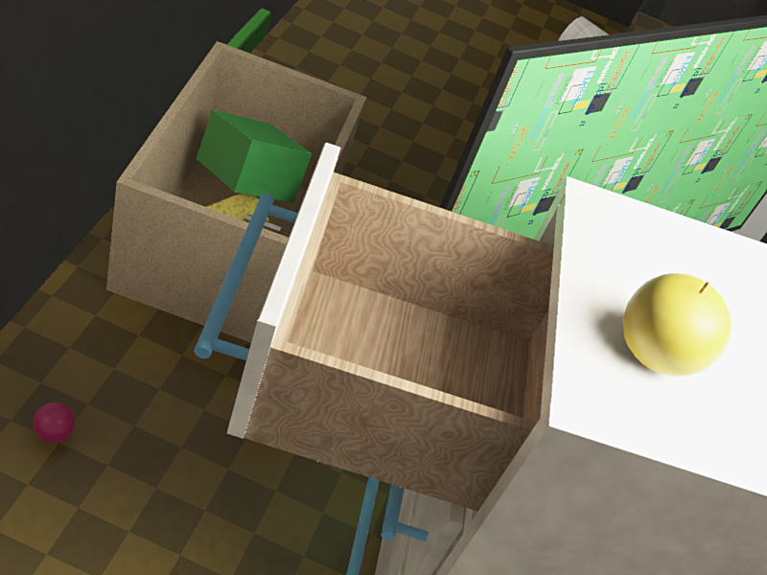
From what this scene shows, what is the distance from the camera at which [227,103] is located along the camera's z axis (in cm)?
127.0

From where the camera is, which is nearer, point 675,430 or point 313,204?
point 675,430

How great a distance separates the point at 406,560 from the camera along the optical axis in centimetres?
83.5

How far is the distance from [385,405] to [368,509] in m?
0.329

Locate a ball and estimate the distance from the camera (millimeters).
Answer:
[54,422], 954 millimeters

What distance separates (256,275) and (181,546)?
29.3 cm

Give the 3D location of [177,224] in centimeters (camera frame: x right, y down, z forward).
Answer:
(-21.8, -6.7, 103.0)

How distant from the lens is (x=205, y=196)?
4.171 feet

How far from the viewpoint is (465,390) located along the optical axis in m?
0.756

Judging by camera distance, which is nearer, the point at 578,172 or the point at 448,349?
the point at 448,349

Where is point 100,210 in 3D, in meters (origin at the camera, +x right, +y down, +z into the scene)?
(-0.677, -0.184, 2.324)

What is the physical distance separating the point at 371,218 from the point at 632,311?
0.757 ft

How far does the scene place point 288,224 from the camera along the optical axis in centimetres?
127.8

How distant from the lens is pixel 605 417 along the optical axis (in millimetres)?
581

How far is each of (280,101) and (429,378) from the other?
60.6 centimetres

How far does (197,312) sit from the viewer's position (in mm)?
1119

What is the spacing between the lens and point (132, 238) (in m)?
1.060

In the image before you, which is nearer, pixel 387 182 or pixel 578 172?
pixel 578 172
